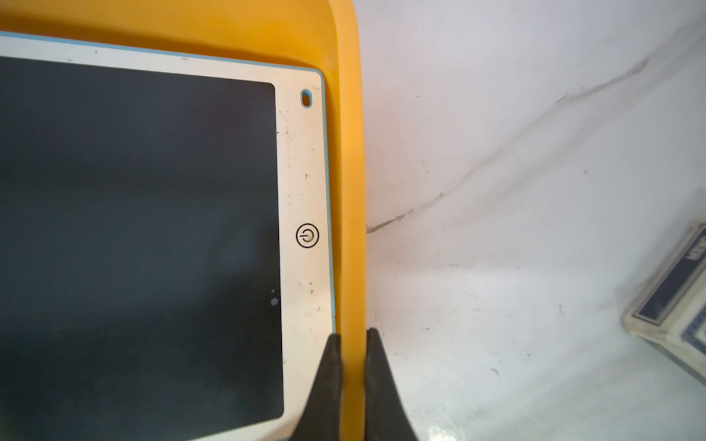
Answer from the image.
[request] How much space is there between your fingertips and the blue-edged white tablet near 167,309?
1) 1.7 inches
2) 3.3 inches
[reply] 2)
